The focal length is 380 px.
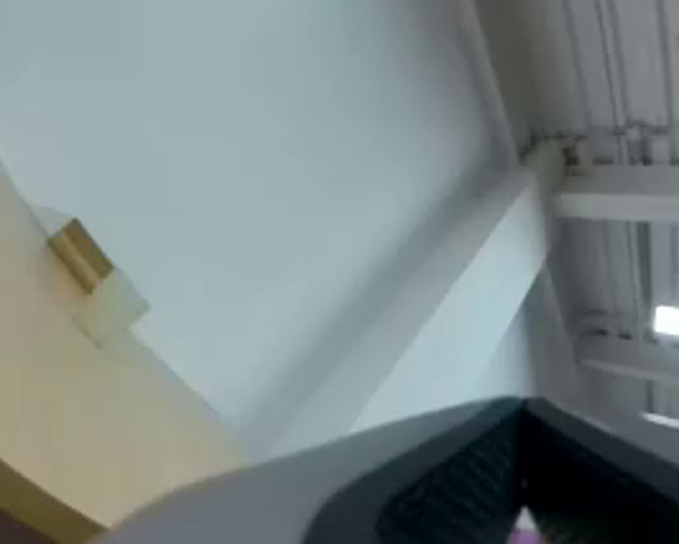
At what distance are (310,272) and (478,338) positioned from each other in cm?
77.7

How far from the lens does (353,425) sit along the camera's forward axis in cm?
125.6

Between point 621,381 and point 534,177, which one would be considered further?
point 621,381

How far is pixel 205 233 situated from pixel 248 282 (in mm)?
197

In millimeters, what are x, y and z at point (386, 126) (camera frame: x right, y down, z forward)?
(157, -559, 1443)

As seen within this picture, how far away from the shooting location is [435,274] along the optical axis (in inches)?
61.49

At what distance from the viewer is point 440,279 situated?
1.524 metres

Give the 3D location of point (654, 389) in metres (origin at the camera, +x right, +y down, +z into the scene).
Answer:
(2.735, 1.237, 2.713)

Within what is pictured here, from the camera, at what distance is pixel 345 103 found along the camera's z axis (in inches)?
52.20

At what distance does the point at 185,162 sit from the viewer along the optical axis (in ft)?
3.601

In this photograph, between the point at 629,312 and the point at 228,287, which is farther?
the point at 629,312

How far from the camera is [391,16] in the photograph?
4.384 ft

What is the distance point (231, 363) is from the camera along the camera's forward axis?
1.278m

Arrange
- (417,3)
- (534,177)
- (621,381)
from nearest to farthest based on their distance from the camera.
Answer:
(417,3) → (534,177) → (621,381)

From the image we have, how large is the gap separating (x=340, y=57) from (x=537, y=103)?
125.0 cm

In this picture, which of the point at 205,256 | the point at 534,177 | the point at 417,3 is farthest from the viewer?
the point at 534,177

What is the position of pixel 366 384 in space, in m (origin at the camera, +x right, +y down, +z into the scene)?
(0.077, 0.380, 1.345)

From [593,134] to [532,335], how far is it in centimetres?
145.2

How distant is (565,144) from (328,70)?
4.787 ft

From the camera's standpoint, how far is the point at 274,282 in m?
1.319

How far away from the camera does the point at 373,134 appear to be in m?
1.421

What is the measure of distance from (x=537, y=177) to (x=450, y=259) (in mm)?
702
